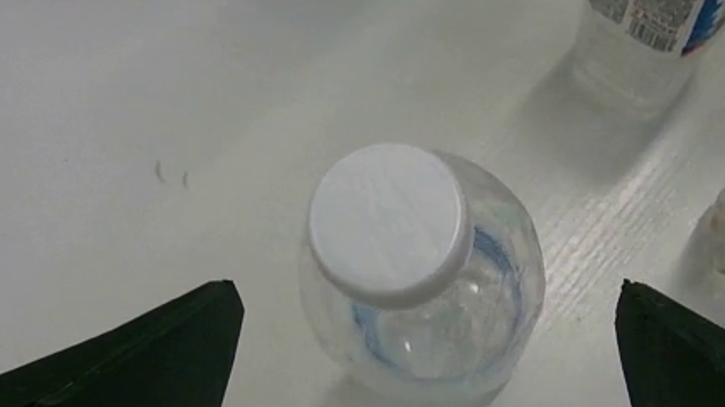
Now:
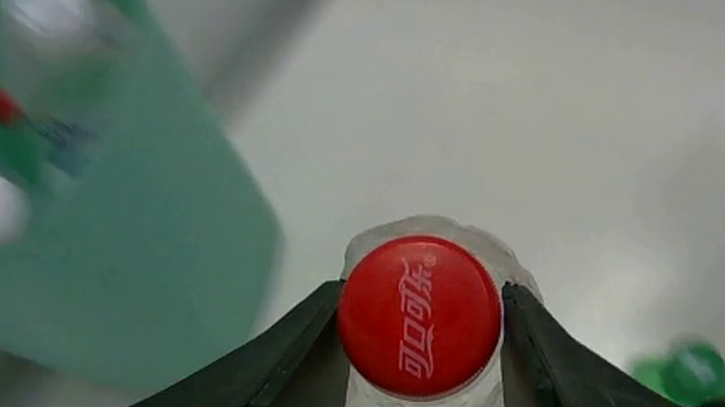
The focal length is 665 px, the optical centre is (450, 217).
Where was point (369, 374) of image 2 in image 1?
moved
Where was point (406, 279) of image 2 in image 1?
moved
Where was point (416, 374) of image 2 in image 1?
moved
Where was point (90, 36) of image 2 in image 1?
out of view
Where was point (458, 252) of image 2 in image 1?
moved
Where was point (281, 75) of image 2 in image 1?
out of view
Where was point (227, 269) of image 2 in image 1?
out of view
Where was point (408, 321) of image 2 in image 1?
moved
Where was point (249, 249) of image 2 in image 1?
out of view
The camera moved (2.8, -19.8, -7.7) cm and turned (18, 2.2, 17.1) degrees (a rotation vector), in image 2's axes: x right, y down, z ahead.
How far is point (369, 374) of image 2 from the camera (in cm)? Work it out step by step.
Match in image 1: it moved, so can't triangulate
Estimated depth ≈ 12.0 cm
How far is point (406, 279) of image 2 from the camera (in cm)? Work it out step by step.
Match in image 1: it moved, so can't triangulate
Estimated depth ≈ 12.4 cm
